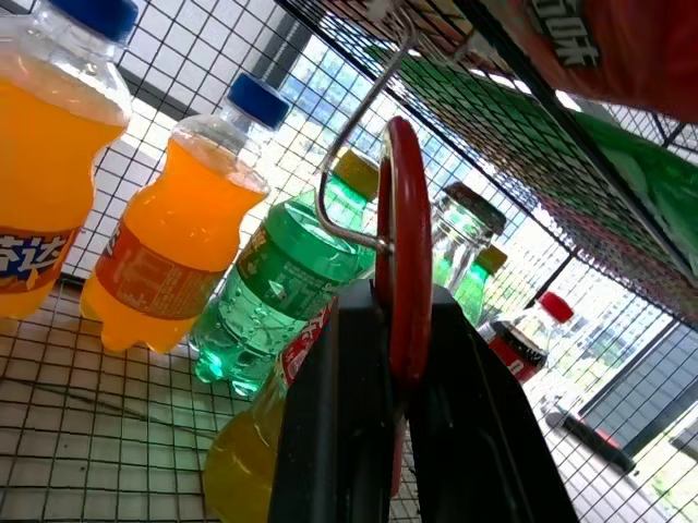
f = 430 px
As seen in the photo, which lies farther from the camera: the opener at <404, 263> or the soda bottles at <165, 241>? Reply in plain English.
Between the soda bottles at <165, 241> and the opener at <404, 263>, the one that lies farther from the camera is the soda bottles.
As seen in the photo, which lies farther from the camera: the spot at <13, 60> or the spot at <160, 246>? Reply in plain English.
Between the spot at <160, 246> and the spot at <13, 60>, the one that lies farther from the camera is the spot at <160, 246>.
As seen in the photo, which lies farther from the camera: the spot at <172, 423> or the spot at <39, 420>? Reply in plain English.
Between the spot at <39, 420> and the spot at <172, 423>, the one that lies farther from the camera is the spot at <172, 423>.
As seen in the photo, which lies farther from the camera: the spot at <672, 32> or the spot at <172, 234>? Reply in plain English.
Between the spot at <172, 234> and the spot at <672, 32>, the one that lies farther from the camera is the spot at <172, 234>.
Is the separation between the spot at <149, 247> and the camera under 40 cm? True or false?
True.
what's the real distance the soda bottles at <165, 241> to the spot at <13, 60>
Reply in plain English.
The Euclidean distance from the soda bottles at <165, 241> to the spot at <13, 60> measures 10 cm.
